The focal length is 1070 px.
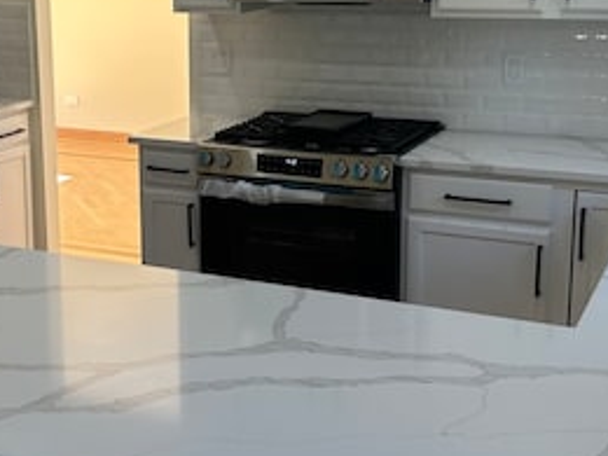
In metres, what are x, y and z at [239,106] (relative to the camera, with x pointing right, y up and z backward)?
(-0.27, 0.52, -4.54)

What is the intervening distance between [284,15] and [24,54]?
134 cm

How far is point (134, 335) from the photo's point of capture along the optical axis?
204 cm

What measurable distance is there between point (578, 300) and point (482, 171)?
0.51 meters

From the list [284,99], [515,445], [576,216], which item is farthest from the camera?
[284,99]

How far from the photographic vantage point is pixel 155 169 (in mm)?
4034

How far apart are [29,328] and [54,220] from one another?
319 centimetres

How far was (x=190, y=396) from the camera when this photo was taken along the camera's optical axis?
1768 millimetres

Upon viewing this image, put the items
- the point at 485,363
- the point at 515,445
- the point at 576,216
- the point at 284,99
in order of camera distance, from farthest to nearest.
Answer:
1. the point at 284,99
2. the point at 576,216
3. the point at 485,363
4. the point at 515,445

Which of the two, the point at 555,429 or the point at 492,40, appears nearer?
the point at 555,429

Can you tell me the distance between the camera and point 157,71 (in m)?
7.86

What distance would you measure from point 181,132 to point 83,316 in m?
2.05

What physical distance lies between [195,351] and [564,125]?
2.51m

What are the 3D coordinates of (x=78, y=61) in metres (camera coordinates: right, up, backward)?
(-1.73, 1.28, -8.05)

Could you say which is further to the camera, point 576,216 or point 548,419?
point 576,216

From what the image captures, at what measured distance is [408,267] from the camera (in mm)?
3765

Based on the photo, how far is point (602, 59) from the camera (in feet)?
13.2

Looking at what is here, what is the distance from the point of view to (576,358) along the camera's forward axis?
1.98 meters

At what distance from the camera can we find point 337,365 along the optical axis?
6.28 feet

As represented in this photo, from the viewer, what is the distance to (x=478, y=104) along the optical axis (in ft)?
13.8

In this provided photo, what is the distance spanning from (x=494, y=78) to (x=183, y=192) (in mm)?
1259

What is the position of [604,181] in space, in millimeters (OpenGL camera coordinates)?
(933, 153, -3510)

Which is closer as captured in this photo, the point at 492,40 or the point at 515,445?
the point at 515,445
